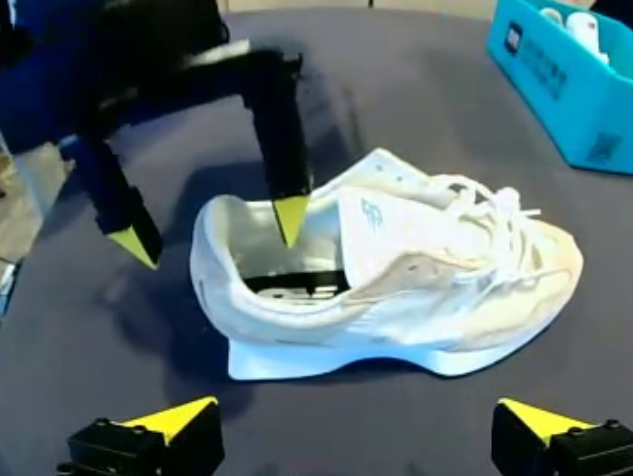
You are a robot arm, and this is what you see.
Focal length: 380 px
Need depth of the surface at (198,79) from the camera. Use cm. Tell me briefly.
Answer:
Measured from the camera, the surface at (198,79) is 14.1 cm away.
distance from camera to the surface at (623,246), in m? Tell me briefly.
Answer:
The range from the camera to the surface at (623,246) is 0.317 m.
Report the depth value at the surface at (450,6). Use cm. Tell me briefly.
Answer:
The surface at (450,6) has a depth from the camera of 142.1 cm.
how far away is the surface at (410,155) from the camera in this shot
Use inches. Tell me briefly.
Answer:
In this image, the depth of the surface at (410,155) is roughly 15.9 in.
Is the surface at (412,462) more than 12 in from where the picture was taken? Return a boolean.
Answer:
false
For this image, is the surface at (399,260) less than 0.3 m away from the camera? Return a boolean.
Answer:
true
